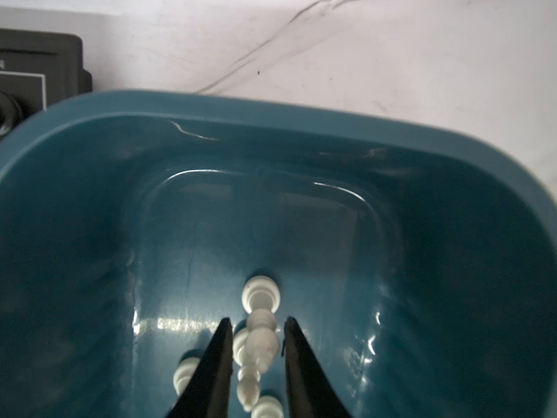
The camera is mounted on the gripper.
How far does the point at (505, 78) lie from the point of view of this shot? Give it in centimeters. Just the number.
12.4
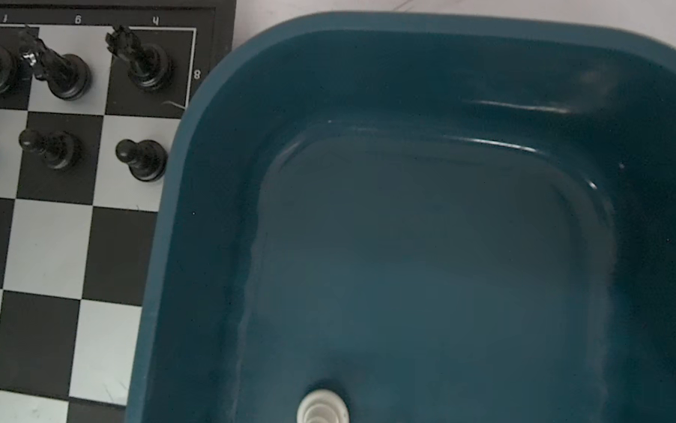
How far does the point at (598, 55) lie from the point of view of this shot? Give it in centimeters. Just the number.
14.5
